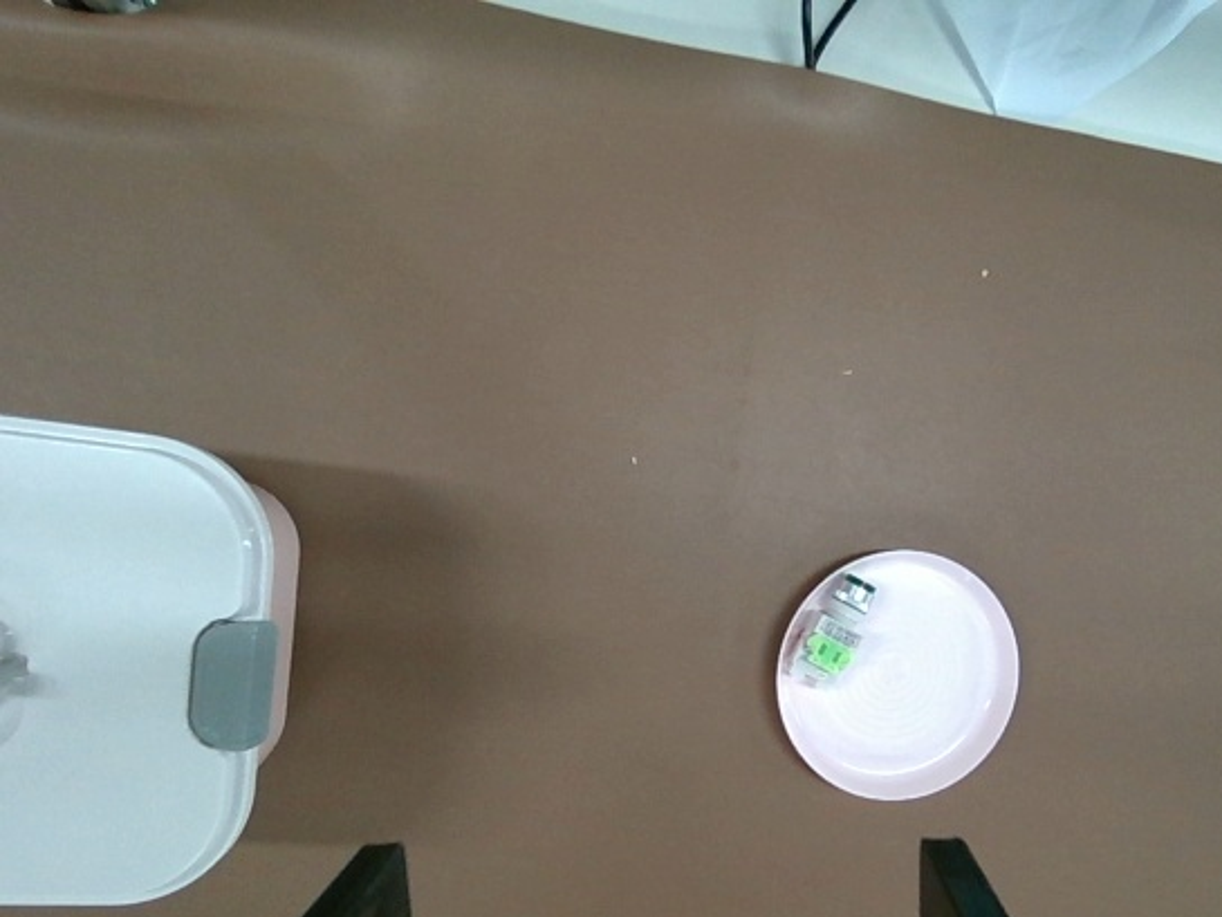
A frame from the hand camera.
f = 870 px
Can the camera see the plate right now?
yes
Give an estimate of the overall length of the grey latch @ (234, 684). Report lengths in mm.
about 66 millimetres
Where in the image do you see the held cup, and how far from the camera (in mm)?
held cup not visible
